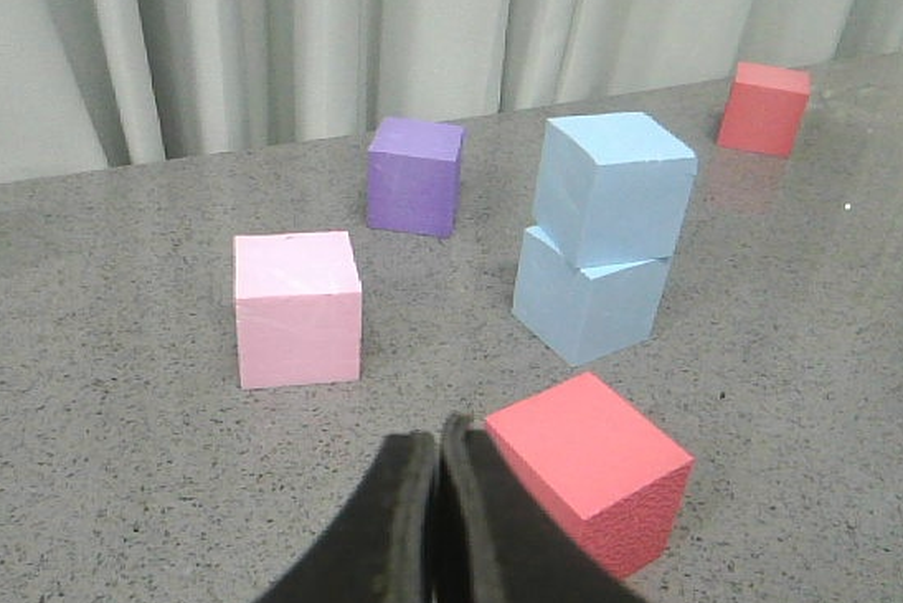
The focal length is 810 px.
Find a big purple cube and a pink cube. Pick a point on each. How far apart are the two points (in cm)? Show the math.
Big purple cube: pixel (413, 156), depth ≈ 53.6 cm
Pink cube: pixel (296, 280), depth ≈ 40.9 cm
Offset across the image ≈ 10.2 cm
Depth offset = 53.6 - 40.9 = 12.7 cm
Total distance = √(offset across the image² + depth offset²) = √(10.2² + 12.7²) = 16.3 cm
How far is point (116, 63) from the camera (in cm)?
59.0
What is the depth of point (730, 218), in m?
0.620
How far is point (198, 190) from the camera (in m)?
0.599
